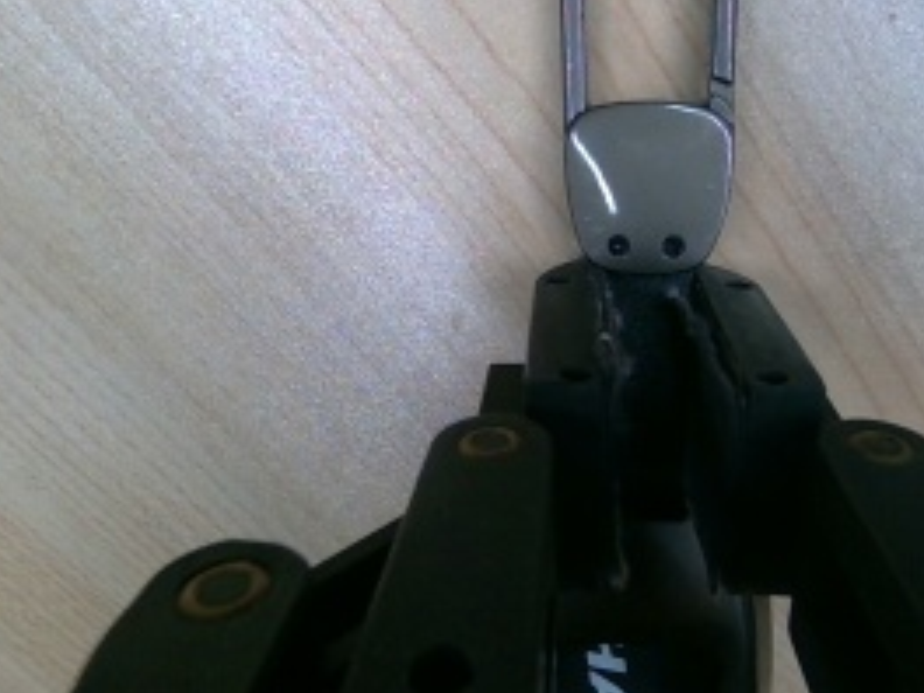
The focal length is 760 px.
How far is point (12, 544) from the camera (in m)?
0.116
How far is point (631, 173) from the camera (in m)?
0.080
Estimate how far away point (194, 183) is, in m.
0.101
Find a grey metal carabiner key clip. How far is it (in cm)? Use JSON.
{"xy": [645, 148], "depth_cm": 7.9}
